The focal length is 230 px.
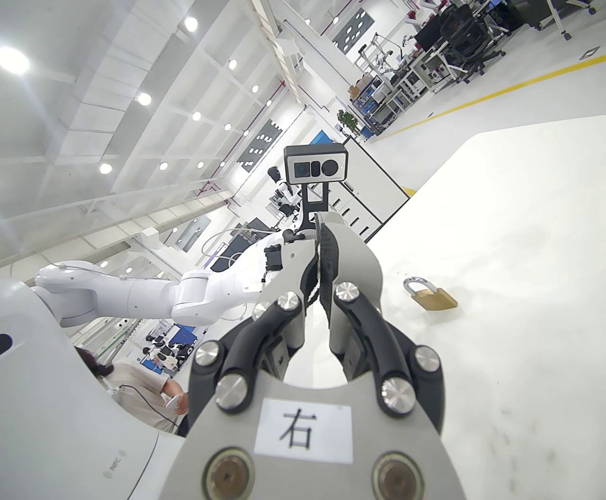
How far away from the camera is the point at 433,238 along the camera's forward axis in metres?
0.400

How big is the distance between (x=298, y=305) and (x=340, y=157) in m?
0.211

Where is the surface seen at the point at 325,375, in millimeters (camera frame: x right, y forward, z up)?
(28, 390, -245)

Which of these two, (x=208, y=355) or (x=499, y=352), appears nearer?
(x=208, y=355)

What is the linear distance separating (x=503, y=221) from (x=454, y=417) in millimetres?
250

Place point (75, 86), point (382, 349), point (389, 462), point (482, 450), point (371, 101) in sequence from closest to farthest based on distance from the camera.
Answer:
1. point (389, 462)
2. point (382, 349)
3. point (482, 450)
4. point (75, 86)
5. point (371, 101)

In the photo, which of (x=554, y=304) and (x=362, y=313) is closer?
(x=362, y=313)

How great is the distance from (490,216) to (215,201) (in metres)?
7.275

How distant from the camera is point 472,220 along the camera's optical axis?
0.350 metres

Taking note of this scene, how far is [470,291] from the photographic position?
10.81 inches

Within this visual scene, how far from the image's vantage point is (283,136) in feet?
21.391

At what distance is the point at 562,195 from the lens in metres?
0.253

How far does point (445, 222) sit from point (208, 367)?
433 mm

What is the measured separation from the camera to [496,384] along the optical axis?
0.618 feet

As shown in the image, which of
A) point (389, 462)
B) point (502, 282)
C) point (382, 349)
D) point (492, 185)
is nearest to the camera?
point (389, 462)

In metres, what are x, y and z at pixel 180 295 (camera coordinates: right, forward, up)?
(-0.271, 0.460, -0.124)

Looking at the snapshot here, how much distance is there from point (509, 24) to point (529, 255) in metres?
5.749

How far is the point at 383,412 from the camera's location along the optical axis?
2.43 inches

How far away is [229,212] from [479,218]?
23.396ft

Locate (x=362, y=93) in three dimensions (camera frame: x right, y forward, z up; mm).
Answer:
(1365, 5720, 3666)

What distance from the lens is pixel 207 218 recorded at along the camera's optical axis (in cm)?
665.2

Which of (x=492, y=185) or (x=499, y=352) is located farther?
(x=492, y=185)

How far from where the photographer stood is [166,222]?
580.3cm
